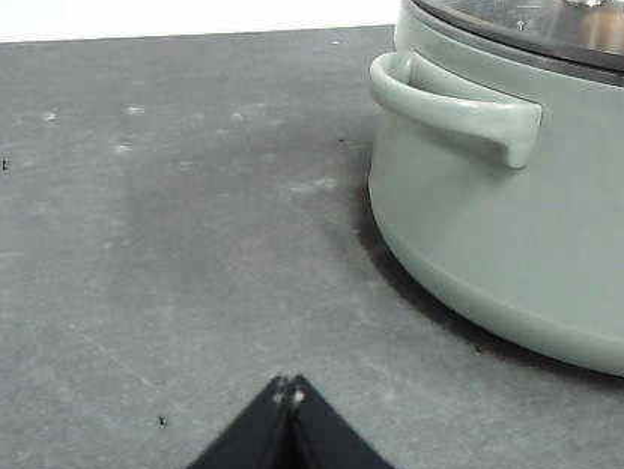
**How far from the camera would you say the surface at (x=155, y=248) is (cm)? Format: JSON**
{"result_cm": 36.8}

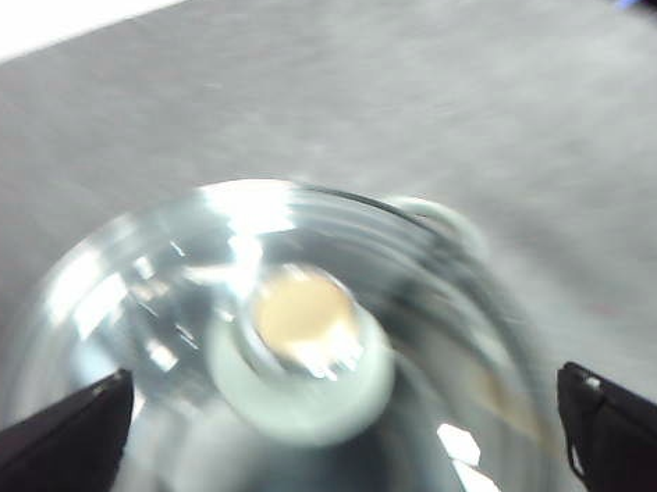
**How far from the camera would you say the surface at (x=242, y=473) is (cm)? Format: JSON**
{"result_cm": 35.6}

